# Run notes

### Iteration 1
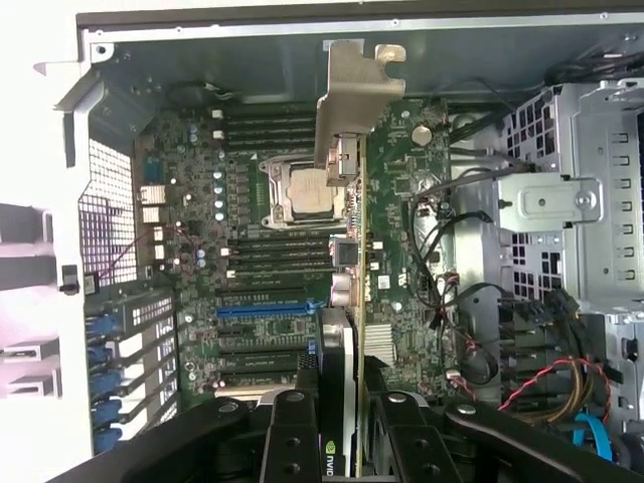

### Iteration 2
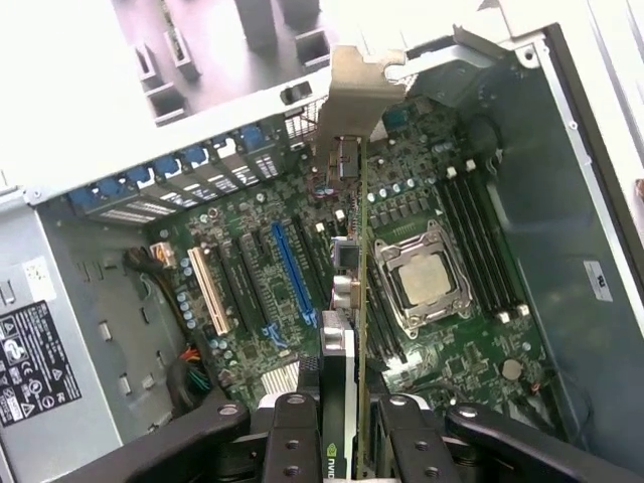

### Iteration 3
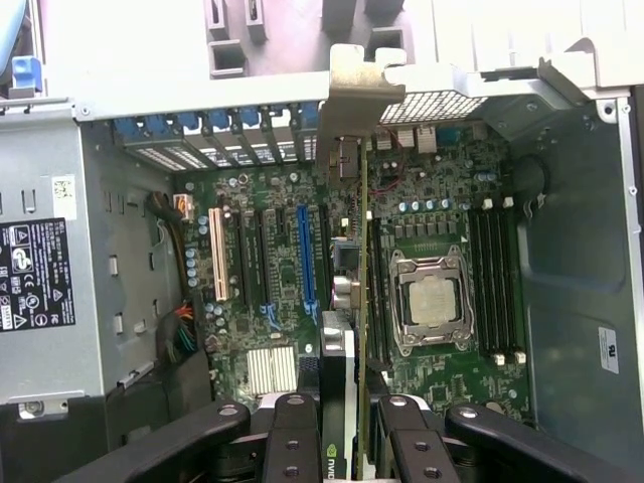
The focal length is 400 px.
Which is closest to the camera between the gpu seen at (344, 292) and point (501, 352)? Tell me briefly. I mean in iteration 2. The gpu seen at (344, 292), I think.
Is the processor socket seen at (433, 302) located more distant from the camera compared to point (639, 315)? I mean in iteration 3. Yes
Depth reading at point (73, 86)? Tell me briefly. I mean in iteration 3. Somewhere near 0.399 meters.
